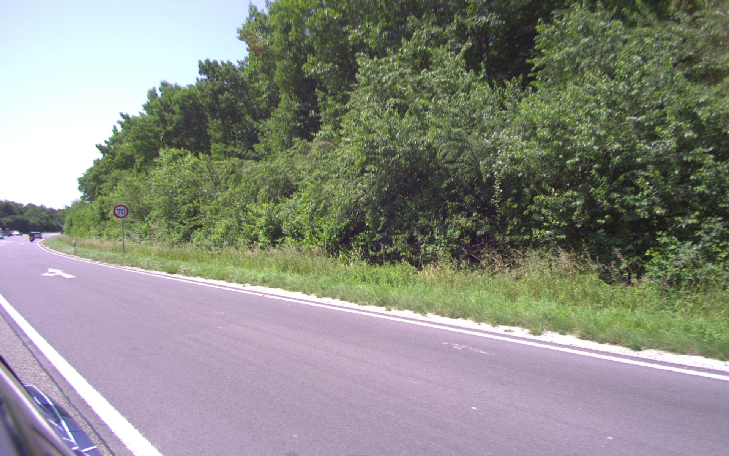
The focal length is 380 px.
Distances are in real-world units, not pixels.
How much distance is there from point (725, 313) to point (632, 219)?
3.68 m

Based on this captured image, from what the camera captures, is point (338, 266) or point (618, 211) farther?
point (338, 266)

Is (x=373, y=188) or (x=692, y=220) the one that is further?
(x=373, y=188)

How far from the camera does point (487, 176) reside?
415 inches

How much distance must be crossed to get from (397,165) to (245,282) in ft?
20.4

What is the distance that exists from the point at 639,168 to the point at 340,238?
30.4ft

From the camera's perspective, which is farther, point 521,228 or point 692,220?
point 521,228

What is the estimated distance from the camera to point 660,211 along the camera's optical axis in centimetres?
795

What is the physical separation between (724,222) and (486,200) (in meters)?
5.29

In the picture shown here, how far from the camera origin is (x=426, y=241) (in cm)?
1424

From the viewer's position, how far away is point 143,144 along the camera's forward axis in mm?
52465

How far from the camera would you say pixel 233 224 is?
61.9 ft

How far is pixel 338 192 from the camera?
1583cm

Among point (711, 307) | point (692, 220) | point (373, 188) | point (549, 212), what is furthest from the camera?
point (373, 188)

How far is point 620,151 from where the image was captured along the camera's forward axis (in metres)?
8.81

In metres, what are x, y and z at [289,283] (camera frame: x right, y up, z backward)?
(-1.84, -1.44, -9.97)

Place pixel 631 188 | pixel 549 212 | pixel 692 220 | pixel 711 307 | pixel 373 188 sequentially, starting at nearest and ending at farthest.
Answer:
pixel 711 307 → pixel 692 220 → pixel 631 188 → pixel 549 212 → pixel 373 188

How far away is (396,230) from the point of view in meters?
12.7

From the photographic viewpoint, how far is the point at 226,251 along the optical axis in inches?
638

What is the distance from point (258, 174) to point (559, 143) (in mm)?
14174

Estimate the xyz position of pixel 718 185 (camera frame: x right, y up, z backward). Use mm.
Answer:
(7545, 848, -7956)

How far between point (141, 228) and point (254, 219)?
17167 millimetres

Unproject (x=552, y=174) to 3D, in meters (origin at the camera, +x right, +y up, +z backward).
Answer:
(4.77, 1.26, -9.33)
